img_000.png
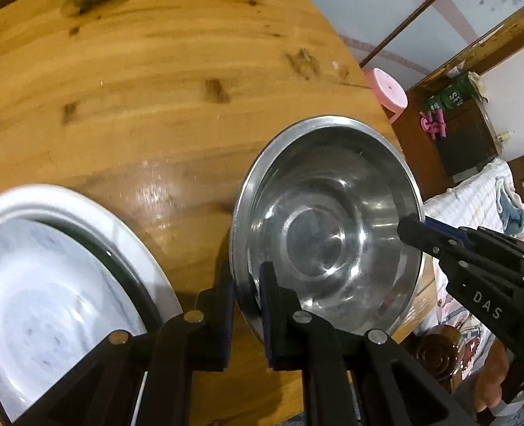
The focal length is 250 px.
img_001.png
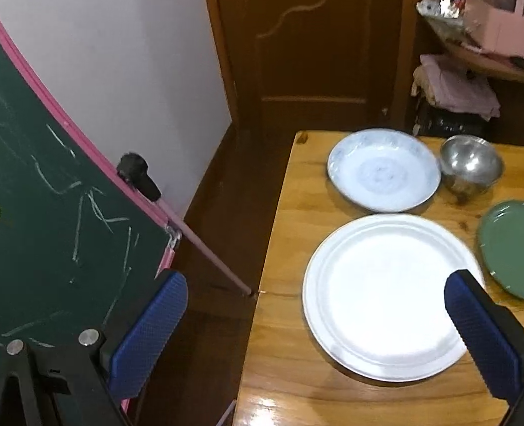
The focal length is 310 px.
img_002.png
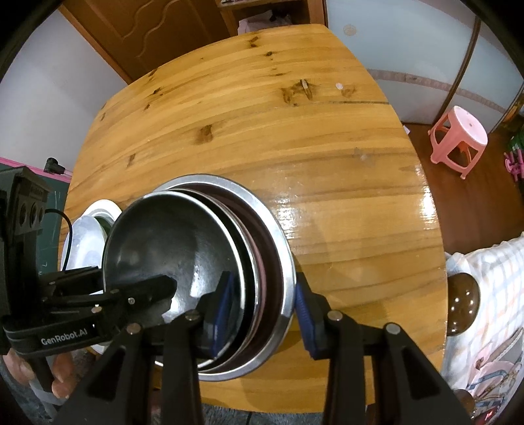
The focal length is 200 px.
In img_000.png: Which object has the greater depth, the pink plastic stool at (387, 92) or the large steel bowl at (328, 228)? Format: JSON {"estimate": "pink plastic stool"}
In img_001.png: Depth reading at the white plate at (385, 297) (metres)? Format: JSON {"estimate_m": 0.350}
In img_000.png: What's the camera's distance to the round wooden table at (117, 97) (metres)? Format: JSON {"estimate_m": 0.171}
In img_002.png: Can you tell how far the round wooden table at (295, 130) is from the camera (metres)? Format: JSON {"estimate_m": 0.198}
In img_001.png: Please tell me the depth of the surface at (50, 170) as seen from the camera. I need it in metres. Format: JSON {"estimate_m": 0.400}
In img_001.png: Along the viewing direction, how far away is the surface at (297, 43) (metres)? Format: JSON {"estimate_m": 1.242}
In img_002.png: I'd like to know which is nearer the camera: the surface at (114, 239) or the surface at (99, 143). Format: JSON {"estimate": "surface at (114, 239)"}
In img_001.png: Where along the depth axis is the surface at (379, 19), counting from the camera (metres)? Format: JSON {"estimate_m": 1.049}
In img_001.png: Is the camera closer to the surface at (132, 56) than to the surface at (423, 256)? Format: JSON {"estimate": false}
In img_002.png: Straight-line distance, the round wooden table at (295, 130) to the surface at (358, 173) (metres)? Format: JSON {"estimate_m": 0.082}
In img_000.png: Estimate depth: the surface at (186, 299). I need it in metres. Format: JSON {"estimate_m": 0.165}
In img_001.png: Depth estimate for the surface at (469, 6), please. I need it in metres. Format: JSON {"estimate_m": 0.673}
